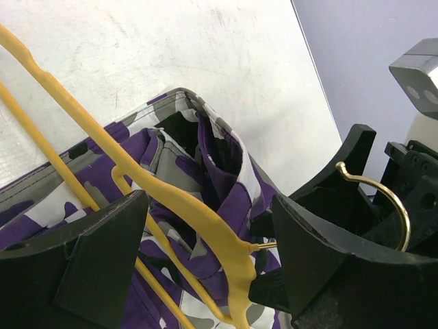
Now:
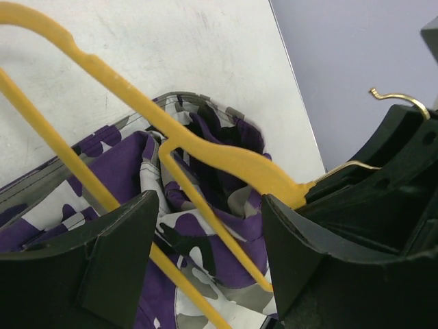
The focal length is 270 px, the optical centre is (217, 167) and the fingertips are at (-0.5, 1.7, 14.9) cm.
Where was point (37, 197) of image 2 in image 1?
[43, 194]
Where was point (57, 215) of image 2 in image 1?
[60, 212]
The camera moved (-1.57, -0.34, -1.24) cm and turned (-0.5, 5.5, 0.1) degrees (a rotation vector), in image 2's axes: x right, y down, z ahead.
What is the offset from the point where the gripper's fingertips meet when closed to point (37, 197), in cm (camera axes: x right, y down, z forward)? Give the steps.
Match in image 1: (43, 194)
Lens distortion: small
Corrected for the turn = (43, 194) rotated by (0.5, -5.5, -0.1) degrees = (4, 194)
Disparity in x = 4 - 37 = -33 px
Pixels from centre = 4 - 217 = -213 px
Depth = (focal length * move right - pixels from centre * move ahead) / disparity = (270 * (-1.57) - (-213) * (-1.24)) / (-33) = (-423.9 - 264.12) / (-33) = -688.02 / (-33) = 20.8 cm
Right of the camera = (x - centre x) * depth / focal length = (37 - 217) * 20.8 / 270 = -13.9 cm
Down from the camera = (y - centre y) * depth / focal length = (197 - 167) * 20.8 / 270 = 2.3 cm
Offset = (right, down, depth) - fingertips = (-13.9, 2.3, 20.8) - (-0.5, 1.7, 14.9) = (-13.4, 0.6, 5.9) cm
Between the fingers? no
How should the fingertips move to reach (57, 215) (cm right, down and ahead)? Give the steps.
Match in image 1: (60, 212)
Lens distortion: small
Corrected for the turn = (60, 212) rotated by (0.5, -5.5, -0.1) degrees = (24, 213)
Disparity in x = 24 - 57 = -33 px
Pixels from centre = 24 - 217 = -193 px
Depth = (focal length * move right - pixels from centre * move ahead) / disparity = (270 * (-1.57) - (-193) * (-1.24)) / (-33) = (-423.9 - 239.32) / (-33) = -663.22 / (-33) = 20.1 cm
Right of the camera = (x - centre x) * depth / focal length = (57 - 217) * 20.1 / 270 = -11.9 cm
Down from the camera = (y - centre y) * depth / focal length = (215 - 167) * 20.1 / 270 = 3.6 cm
Offset = (right, down, depth) - fingertips = (-11.9, 3.6, 20.1) - (-0.5, 1.7, 14.9) = (-11.4, 1.9, 5.2) cm
Between the fingers? no
